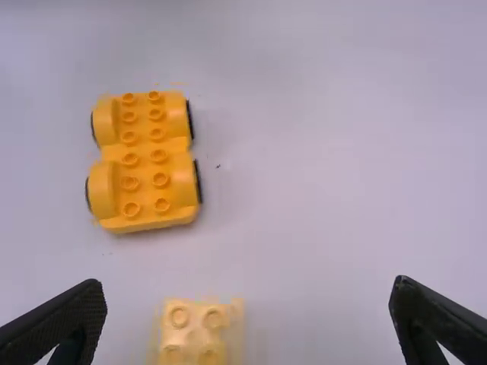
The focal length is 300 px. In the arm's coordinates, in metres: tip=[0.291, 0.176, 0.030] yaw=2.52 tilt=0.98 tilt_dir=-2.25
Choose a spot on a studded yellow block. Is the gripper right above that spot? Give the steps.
Studded yellow block: at (142, 186)
Where the gripper would land: (237, 319)
Error right in the picture ≈ -0.054 m
Error up in the picture ≈ 0.065 m
Picture right, in the arm's axes = (cos(yaw), sin(yaw)) = (cos(2.52), sin(2.52)) = (-0.813, 0.582)
Picture up, in the arm's axes = (-sin(yaw), cos(yaw)) = (-0.582, -0.813)
Move = error right · picture right + error up · picture up = -0.054 · (-0.813, 0.582) + 0.065 · (-0.582, -0.813) = (0.006, -0.084) m
New position = tip + move = (0.291, 0.176) + (0.006, -0.084) = (0.297, 0.092) m
Length of the move = √(0.006² + (-0.084)²) = 0.084 m
Lined up (within 0.02 m)? 0.084 ≥ 0.02, so no
